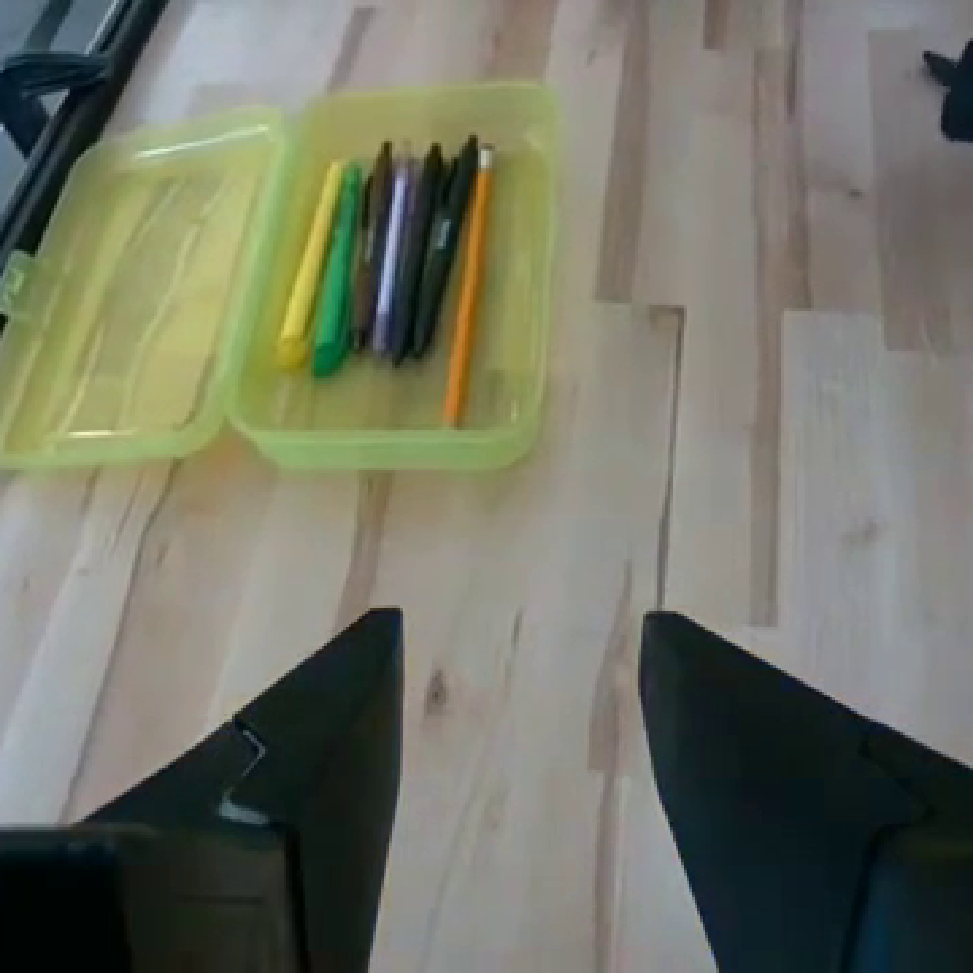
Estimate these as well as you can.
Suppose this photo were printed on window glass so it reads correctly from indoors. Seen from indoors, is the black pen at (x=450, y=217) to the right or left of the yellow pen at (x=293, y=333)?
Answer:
right
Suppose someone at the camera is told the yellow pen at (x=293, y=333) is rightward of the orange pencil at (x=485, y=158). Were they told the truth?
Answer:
no
